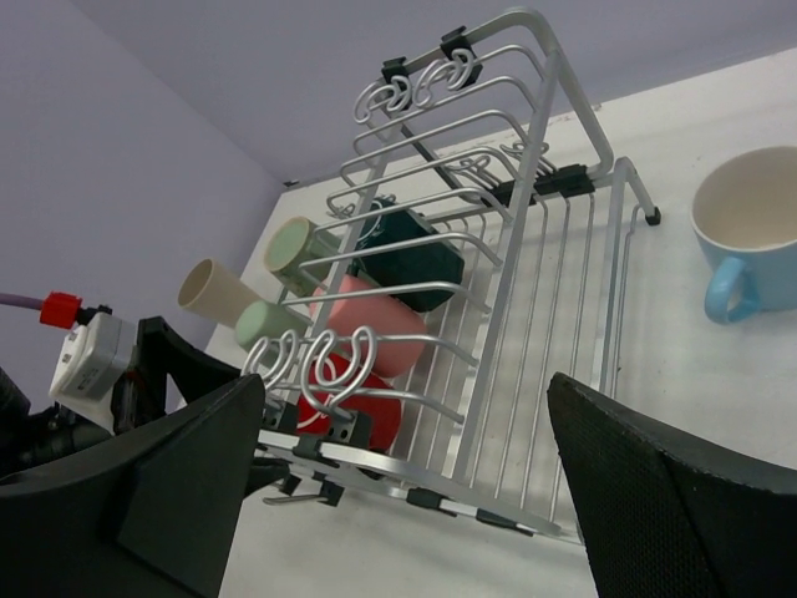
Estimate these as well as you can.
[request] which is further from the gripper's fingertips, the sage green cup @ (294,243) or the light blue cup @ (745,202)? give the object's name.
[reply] The sage green cup.
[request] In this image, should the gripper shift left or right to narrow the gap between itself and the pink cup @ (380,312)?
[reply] Left.
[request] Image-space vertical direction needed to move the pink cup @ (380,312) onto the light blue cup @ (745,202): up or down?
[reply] Up.
